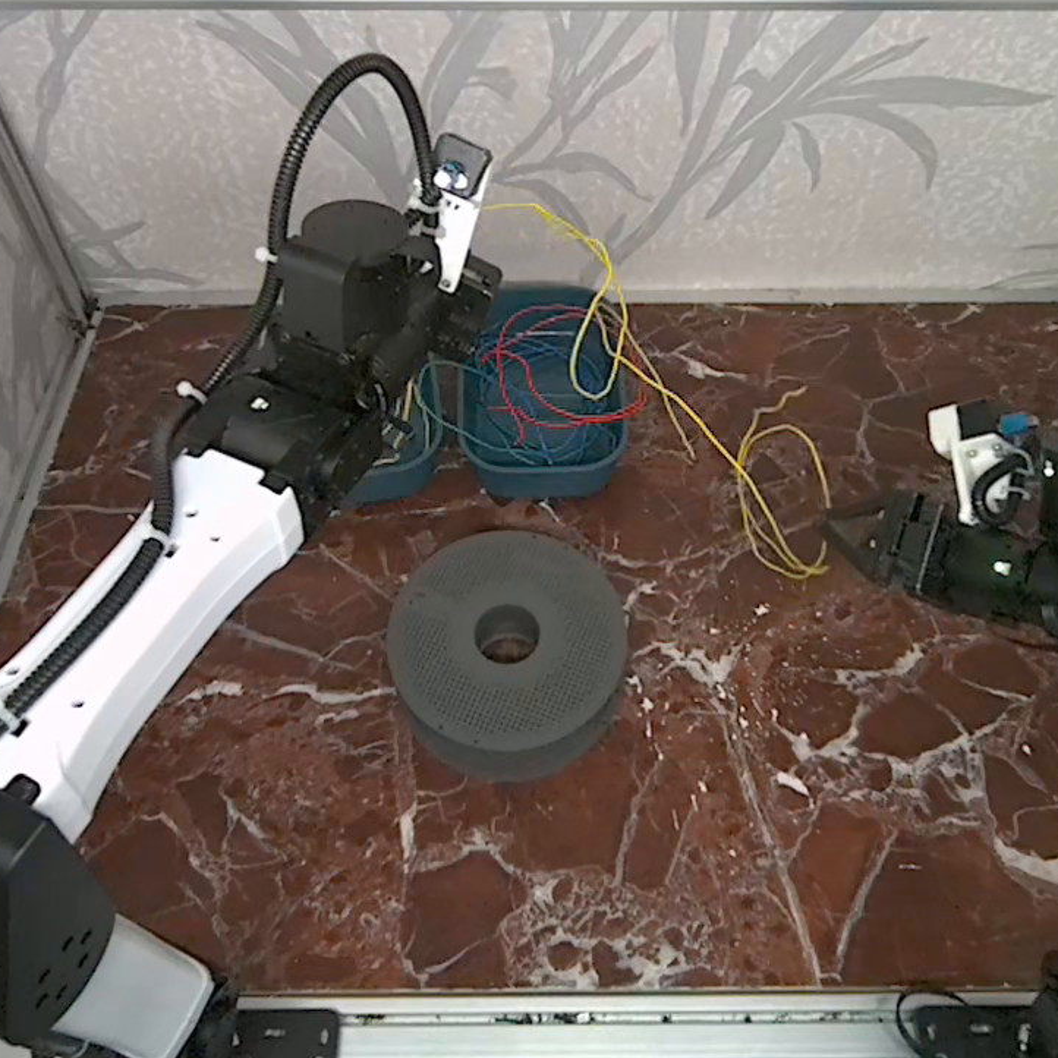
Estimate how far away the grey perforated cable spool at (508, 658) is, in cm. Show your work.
Endpoints: (391, 658), (624, 658)
True size: about 19.1 cm
Size in pixels = 624 - 391 = 233 px
Focal length: about 1080 px
Depth = focal length * true size / size in pixels = 1080 * 19.1 / 233 = 88.5 cm
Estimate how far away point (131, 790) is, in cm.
88.1
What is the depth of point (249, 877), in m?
0.839
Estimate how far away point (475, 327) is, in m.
0.693
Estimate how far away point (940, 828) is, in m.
0.864
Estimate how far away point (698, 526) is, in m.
1.045
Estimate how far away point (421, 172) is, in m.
0.621
